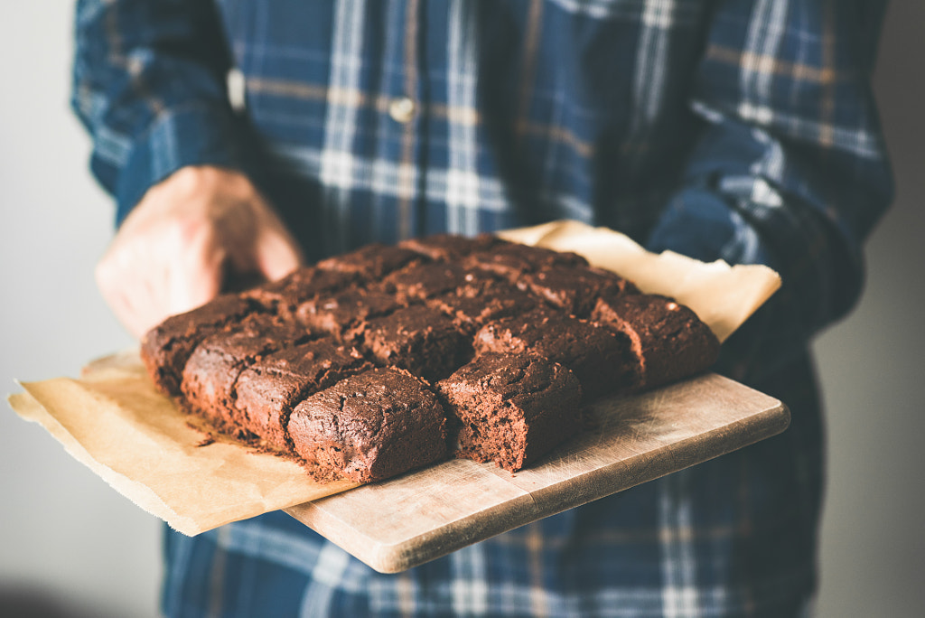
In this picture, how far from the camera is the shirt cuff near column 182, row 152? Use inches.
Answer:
Roughly 27.0 inches.
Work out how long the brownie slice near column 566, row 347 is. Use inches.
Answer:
Approximately 2.9 inches.
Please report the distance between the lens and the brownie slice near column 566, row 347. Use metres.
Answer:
Its depth is about 0.541 metres.
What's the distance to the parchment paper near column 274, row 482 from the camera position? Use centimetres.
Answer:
The depth is 49.8 centimetres.
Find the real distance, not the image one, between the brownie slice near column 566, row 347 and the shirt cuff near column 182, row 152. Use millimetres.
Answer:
roughly 275 millimetres
